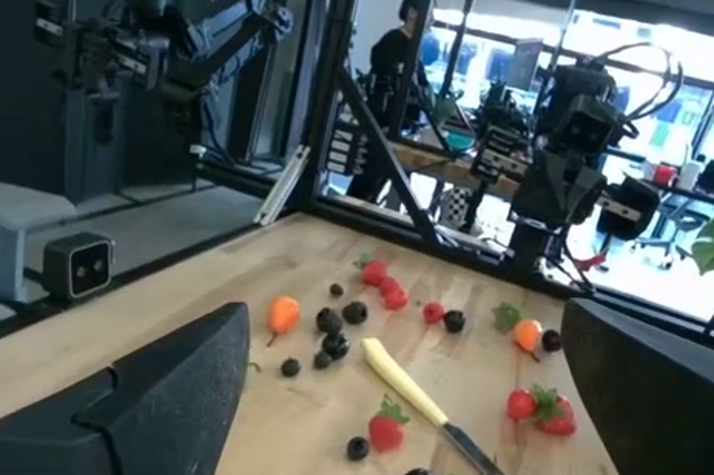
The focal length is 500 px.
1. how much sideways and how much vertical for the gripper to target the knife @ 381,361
0 inches to the left / 8 inches down
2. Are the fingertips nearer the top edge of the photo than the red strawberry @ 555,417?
yes
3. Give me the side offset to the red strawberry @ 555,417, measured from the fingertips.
6 inches to the right
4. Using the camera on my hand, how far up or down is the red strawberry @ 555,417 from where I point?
9 inches down
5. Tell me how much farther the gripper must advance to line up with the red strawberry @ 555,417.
9 inches
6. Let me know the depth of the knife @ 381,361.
17 inches
